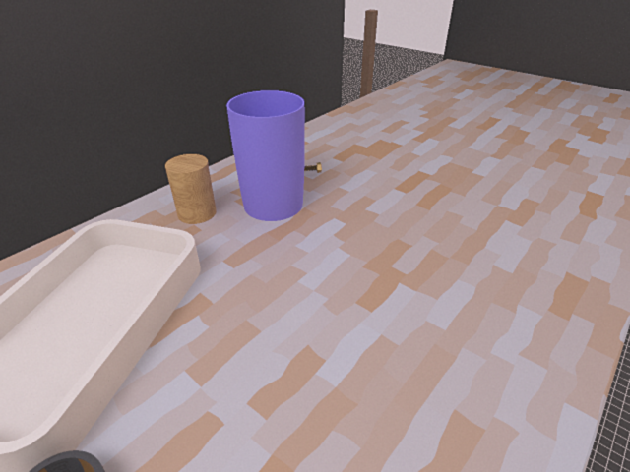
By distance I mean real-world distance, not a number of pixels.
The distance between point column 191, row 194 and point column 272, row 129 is 5 inches.
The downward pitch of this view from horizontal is 37°.
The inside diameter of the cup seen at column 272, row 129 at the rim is 3 inches.
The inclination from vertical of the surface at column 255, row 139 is 1°.
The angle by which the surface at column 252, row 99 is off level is 90°.
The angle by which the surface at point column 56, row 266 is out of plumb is 0°.
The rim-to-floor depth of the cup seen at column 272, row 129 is 5 inches.
